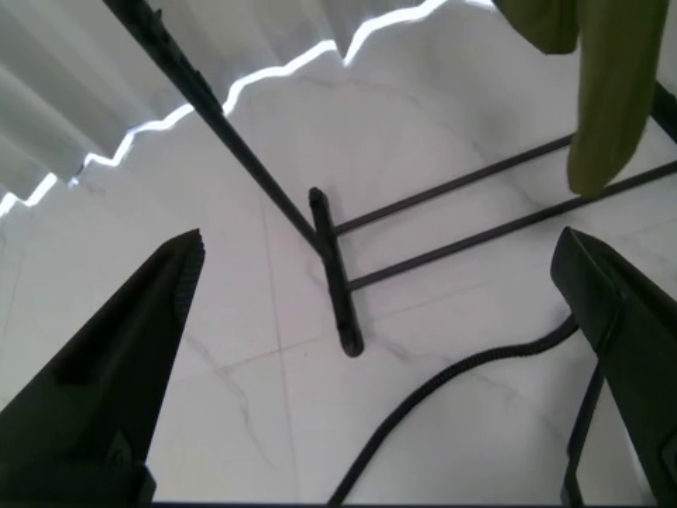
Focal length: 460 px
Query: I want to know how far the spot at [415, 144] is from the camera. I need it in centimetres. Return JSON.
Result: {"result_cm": 106.3}
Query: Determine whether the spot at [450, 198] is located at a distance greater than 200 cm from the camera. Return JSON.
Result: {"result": false}
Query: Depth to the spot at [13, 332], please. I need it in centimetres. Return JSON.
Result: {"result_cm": 122.5}
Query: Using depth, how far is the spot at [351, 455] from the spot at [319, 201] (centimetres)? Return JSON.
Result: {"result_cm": 53.3}
